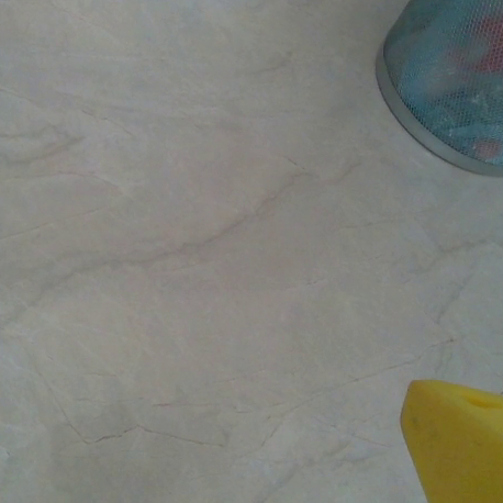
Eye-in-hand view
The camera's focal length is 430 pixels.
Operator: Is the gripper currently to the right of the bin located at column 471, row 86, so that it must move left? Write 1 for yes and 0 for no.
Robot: 0
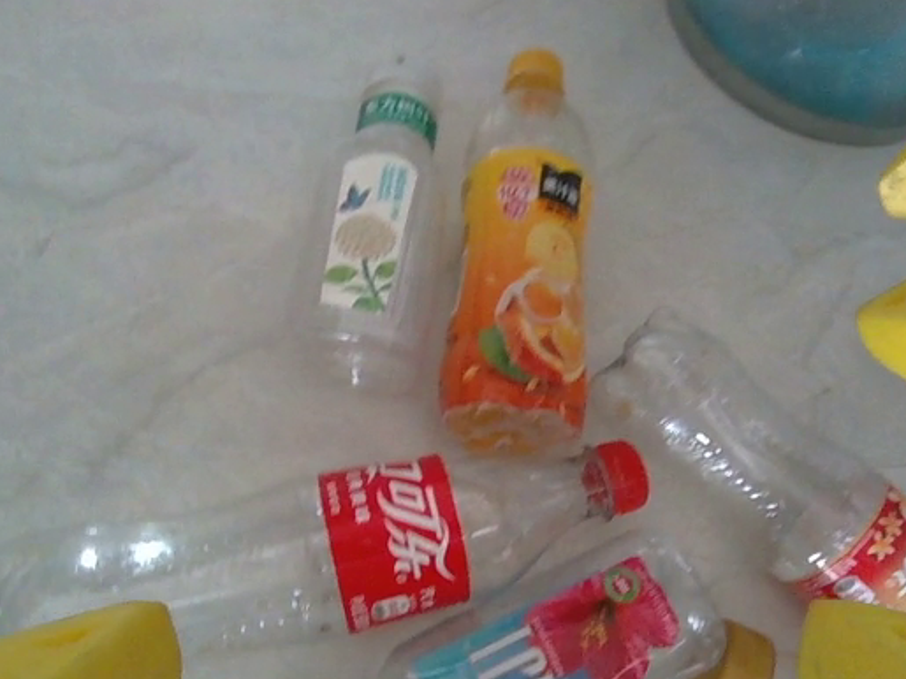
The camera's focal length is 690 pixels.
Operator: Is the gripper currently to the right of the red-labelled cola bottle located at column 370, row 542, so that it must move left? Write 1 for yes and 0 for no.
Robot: 1
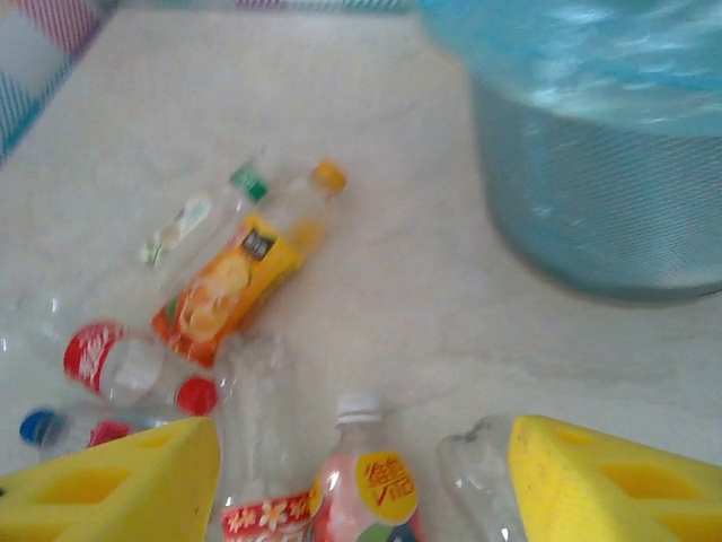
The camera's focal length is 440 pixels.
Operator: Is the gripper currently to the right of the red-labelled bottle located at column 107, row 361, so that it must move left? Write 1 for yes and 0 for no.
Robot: 1
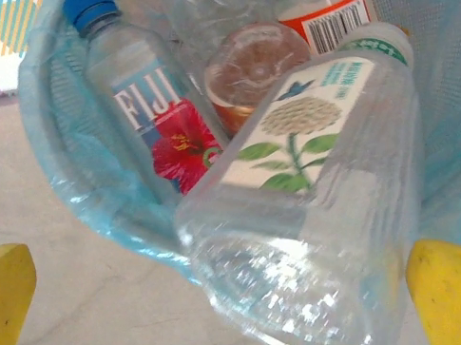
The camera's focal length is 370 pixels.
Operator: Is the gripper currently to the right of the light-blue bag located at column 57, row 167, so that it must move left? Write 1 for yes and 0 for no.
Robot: 1
